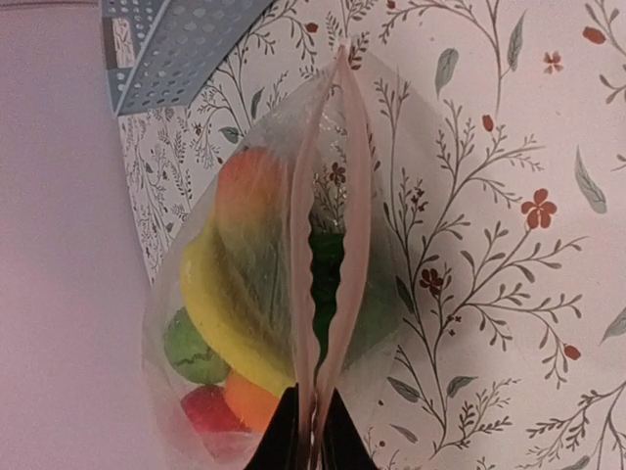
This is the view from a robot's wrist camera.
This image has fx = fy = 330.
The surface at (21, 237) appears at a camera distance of 40.4 centimeters.
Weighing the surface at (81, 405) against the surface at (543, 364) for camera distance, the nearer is the surface at (543, 364).
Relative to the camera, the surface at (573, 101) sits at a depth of 10.9 centimeters.
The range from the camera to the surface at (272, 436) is 6.6 centimeters.
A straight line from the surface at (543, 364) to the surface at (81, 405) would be 65.4 centimeters long.
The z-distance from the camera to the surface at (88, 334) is 47.3 centimeters.
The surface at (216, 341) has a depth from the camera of 22.4 centimeters.
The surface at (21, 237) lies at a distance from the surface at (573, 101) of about 66.3 centimeters.
